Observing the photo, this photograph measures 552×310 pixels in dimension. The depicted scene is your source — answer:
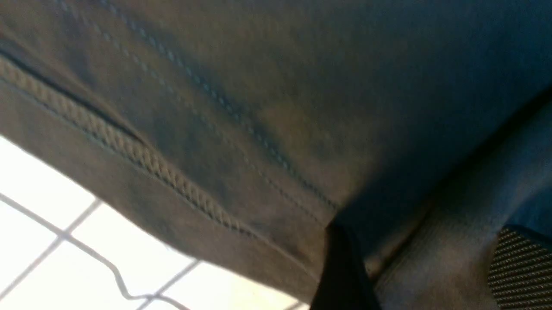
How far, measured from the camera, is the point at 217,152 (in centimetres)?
10.1

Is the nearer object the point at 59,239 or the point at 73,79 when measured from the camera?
the point at 73,79

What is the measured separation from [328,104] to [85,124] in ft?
0.20

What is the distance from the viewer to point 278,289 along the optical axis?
12.9cm

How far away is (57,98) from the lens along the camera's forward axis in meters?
0.09

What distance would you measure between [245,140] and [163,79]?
0.03 metres

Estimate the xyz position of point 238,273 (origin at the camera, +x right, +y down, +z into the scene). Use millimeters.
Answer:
(-12, 36, 125)

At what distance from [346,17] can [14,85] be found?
78mm

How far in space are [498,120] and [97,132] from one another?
0.336 ft

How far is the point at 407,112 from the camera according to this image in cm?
9.9

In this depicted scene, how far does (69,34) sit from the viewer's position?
0.280 ft

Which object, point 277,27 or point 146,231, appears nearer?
point 277,27

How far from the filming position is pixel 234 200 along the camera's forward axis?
0.351 feet

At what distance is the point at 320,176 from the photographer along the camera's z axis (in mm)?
106

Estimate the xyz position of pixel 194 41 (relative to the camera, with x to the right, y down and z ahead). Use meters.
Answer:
(-0.018, -0.027, 0.088)

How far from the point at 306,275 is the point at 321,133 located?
0.167 ft

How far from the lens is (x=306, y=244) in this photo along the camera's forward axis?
0.383 feet

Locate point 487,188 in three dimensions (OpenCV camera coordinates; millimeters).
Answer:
(58, 8, 107)

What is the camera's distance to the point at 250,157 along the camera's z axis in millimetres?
102

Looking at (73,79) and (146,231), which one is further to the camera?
(146,231)
